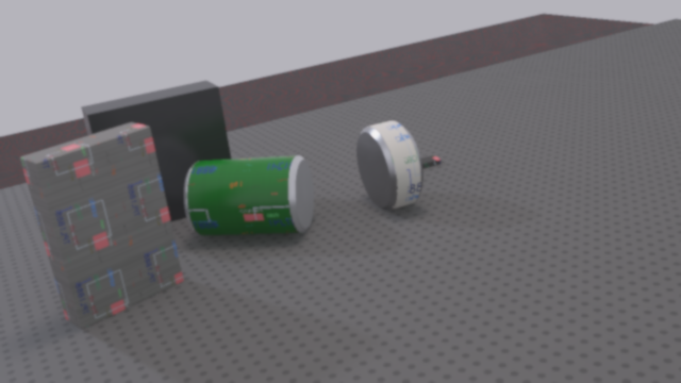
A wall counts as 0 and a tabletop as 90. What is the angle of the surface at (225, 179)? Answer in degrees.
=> 49
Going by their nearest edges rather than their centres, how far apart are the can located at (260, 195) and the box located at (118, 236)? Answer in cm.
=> 5.1
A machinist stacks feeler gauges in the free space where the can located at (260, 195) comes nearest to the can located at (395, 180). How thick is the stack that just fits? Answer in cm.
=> 5.5
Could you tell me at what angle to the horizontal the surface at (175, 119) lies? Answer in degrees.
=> 90
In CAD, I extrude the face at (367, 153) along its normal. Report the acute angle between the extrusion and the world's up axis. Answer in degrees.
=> 90
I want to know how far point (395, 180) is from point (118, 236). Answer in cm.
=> 25.7
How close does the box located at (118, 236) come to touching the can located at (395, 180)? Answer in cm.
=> 20.8
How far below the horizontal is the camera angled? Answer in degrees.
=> 21
